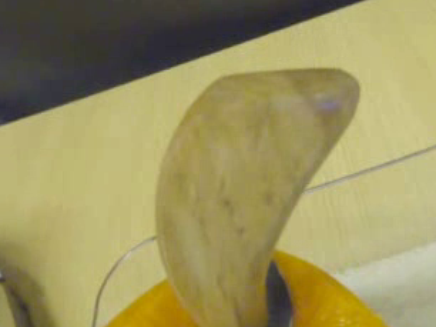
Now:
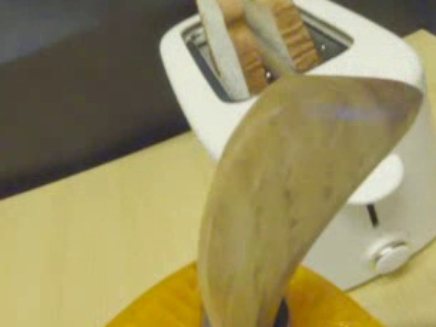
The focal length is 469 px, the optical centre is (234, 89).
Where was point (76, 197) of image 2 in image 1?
[413, 8]
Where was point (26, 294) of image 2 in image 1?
[403, 102]
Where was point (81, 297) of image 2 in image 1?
out of view
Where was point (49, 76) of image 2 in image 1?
out of view
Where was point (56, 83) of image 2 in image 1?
out of view
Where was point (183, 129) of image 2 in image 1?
out of view
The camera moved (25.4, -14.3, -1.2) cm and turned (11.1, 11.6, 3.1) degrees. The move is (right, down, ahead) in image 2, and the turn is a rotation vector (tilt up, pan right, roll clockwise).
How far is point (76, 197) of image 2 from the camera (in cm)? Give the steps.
In image 1: (413, 8)
Lens distortion: too large to triangulate
Estimated depth ≈ 47.8 cm
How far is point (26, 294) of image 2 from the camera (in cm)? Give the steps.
In image 1: (403, 102)
Lens distortion: too large to triangulate
Estimated depth ≈ 36.4 cm
